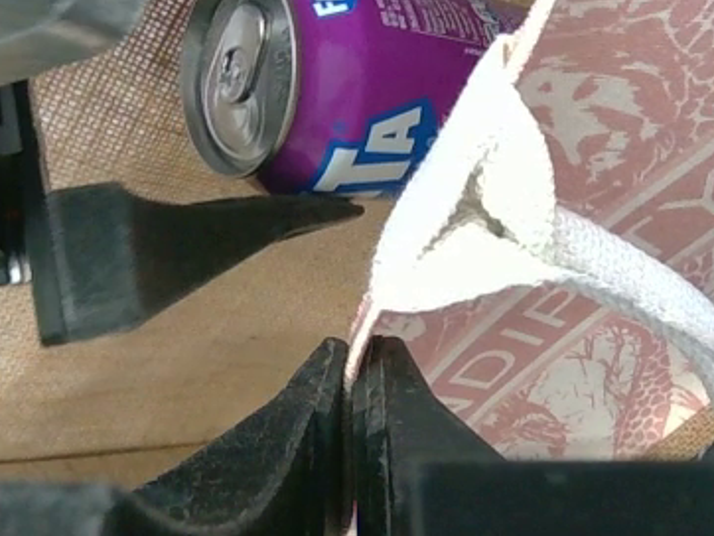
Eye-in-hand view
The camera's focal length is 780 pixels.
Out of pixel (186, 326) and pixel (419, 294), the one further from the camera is pixel (186, 326).
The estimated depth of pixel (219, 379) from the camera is three hundred thirty-five millimetres.
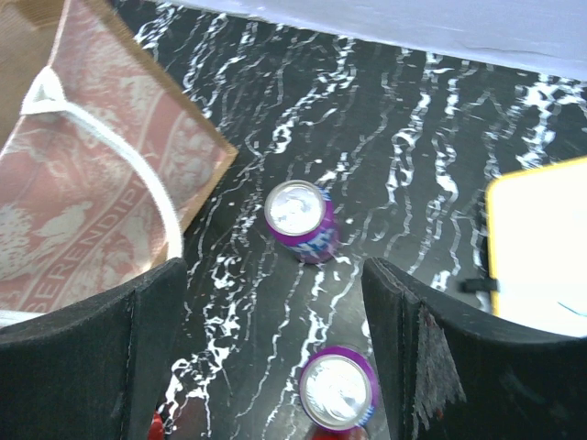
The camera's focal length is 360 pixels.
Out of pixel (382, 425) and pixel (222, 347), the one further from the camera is pixel (222, 347).
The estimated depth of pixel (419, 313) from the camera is ninety-one millimetres.
